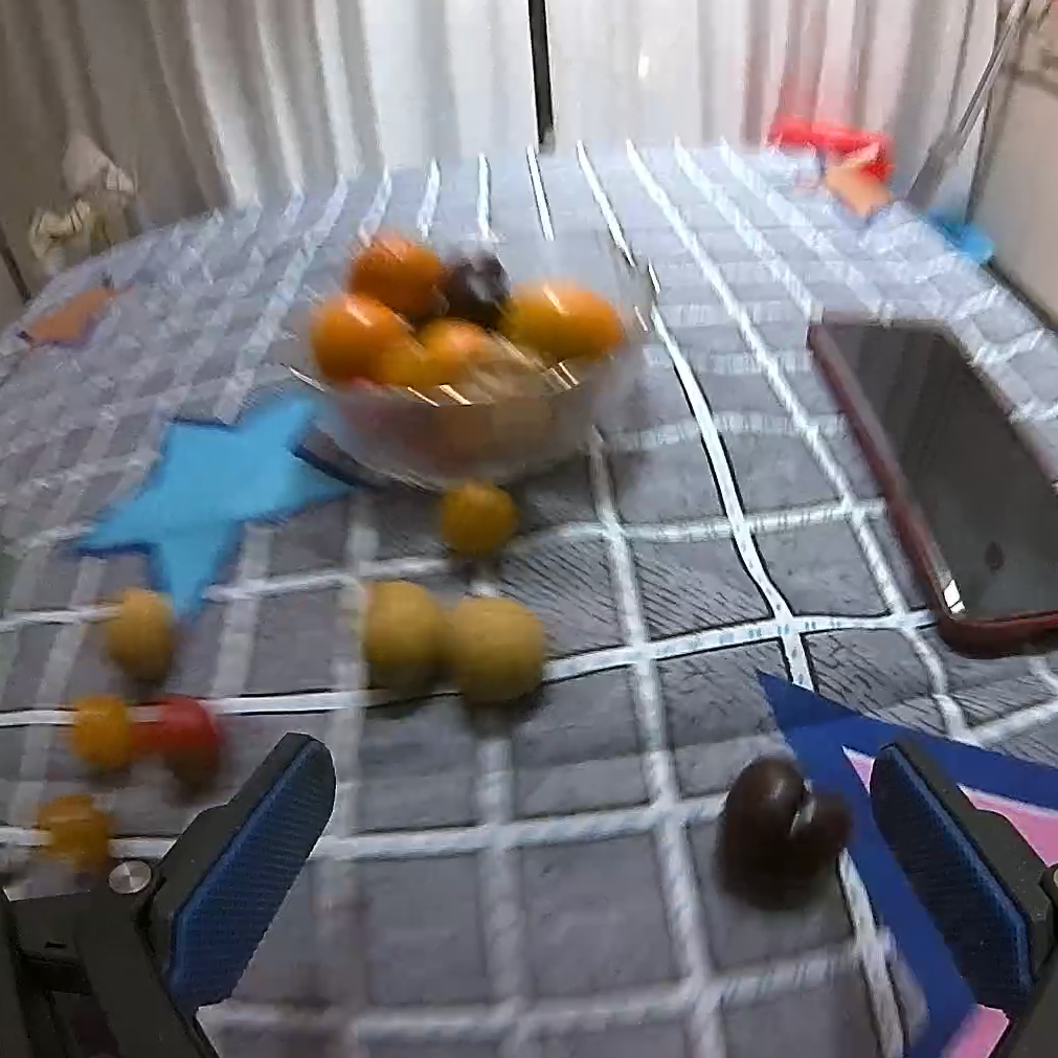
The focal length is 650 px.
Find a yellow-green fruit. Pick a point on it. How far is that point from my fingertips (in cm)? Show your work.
Where the fingertips would meet: at (597, 722), depth ≈ 13.1 cm
Yellow-green fruit: at (496, 639), depth ≈ 14.9 cm
Forward = object depth − fingertip depth = 14.9 − 13.1 = 1.8 cm
Right of the fingertips ≈ -2.4 cm
Down from the fingertips ≈ -1.5 cm
Straight-line distance = √(forward² + right² + down²) = √(1.8² + (-2.4)² + (-1.5)²) = 3.4 cm
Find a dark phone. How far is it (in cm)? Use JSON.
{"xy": [1008, 568], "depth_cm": 17.2}
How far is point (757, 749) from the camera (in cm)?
14.8
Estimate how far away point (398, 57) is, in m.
1.05
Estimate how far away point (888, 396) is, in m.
0.23
